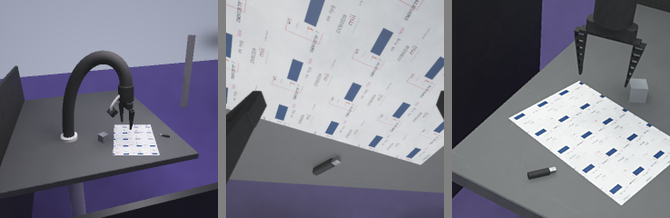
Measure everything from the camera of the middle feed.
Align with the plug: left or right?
left
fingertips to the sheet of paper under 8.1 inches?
Yes
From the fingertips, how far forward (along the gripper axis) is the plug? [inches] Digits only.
3.2
